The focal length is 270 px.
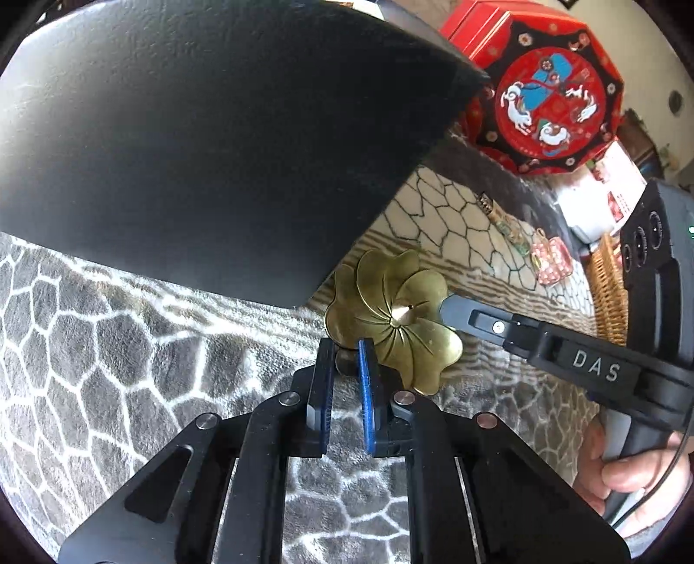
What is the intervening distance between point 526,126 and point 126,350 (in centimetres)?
42.6

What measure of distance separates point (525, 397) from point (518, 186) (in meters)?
0.284

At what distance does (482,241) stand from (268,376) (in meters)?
0.198

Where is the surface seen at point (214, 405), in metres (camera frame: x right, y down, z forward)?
(-0.056, 0.053, 0.097)

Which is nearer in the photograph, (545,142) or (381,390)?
(381,390)

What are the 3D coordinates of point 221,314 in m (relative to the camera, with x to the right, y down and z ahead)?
(-0.056, 0.015, 0.112)

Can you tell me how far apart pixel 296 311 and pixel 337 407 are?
5.0 cm

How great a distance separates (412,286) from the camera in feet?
0.506

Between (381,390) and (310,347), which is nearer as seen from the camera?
(381,390)

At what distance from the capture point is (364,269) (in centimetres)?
14.9

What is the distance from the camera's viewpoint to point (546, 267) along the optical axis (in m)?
0.217

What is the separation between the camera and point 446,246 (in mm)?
187

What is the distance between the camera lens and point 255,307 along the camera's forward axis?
119 mm

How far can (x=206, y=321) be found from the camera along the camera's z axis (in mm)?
108

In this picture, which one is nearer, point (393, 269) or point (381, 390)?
point (381, 390)

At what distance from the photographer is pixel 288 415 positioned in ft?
0.229

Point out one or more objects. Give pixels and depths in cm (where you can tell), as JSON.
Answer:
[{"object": "large black leather-textured container", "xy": [207, 143]}, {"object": "shiny brass flower-shaped ornament", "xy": [393, 318], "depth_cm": 14.4}]

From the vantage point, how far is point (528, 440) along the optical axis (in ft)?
0.491
